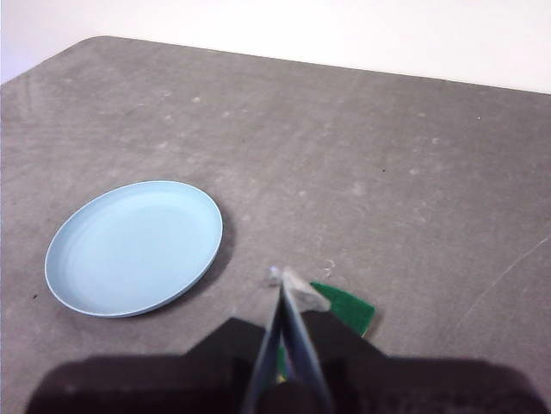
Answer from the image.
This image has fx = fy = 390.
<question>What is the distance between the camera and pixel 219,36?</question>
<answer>roughly 850 mm</answer>
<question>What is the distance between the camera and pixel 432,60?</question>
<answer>roughly 702 mm</answer>
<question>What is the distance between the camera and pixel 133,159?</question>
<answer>roughly 606 mm</answer>
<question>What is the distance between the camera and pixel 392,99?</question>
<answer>roughly 685 mm</answer>
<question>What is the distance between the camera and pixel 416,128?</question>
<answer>roughly 620 mm</answer>
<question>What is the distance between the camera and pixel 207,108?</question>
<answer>roughly 702 mm</answer>
